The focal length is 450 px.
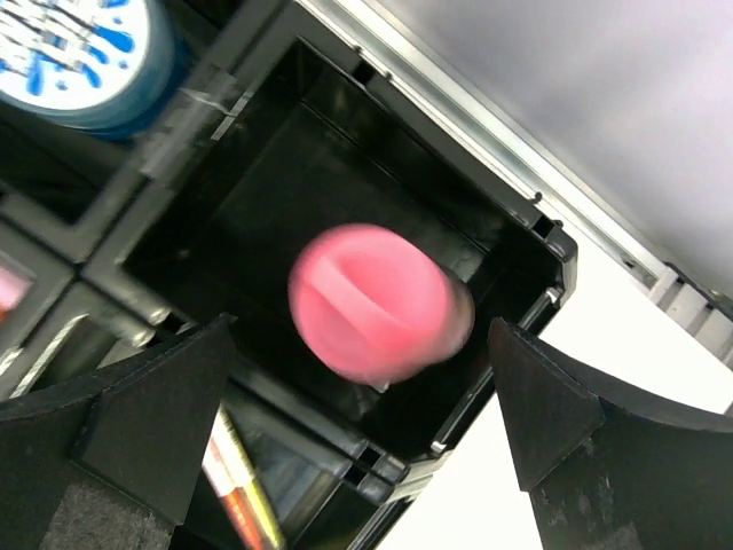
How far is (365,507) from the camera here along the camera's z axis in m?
0.224

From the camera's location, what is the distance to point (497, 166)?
0.899 ft

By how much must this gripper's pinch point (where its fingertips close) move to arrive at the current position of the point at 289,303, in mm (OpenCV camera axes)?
(-40, -3, 89)

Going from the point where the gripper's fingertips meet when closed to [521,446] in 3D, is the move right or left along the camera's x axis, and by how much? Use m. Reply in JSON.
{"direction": "right", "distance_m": 0.044}

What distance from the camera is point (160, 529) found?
0.338ft

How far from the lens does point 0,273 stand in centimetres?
20.2

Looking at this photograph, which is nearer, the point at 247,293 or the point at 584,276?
the point at 247,293

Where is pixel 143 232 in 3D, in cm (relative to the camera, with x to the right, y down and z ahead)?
(-8.0, -1.4, 15.3)

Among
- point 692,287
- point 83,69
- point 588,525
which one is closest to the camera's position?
point 588,525

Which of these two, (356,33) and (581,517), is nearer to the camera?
(581,517)

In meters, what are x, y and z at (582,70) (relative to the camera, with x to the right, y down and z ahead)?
(0.099, -0.097, 0.215)

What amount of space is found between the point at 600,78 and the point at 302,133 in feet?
0.482

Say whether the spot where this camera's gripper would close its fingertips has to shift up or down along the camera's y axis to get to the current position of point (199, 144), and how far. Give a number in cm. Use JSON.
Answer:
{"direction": "up", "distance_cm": 6.2}

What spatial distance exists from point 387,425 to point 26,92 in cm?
20.6

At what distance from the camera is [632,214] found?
0.294 m

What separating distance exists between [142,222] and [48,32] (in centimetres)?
6.9

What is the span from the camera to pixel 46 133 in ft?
0.701

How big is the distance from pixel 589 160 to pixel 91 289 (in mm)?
271

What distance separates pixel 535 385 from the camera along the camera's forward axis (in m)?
0.107

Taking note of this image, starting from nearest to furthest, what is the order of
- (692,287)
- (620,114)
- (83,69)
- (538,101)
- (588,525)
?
(588,525), (83,69), (620,114), (538,101), (692,287)

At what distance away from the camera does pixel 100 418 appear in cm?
8.0

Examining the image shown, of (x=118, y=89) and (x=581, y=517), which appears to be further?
(x=118, y=89)

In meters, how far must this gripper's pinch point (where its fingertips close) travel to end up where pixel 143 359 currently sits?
0.066

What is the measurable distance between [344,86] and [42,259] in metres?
0.121

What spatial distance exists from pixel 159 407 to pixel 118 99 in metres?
0.113

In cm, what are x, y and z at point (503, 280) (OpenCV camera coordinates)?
(6.8, 0.5, 24.3)

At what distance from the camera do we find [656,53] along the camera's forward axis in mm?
179
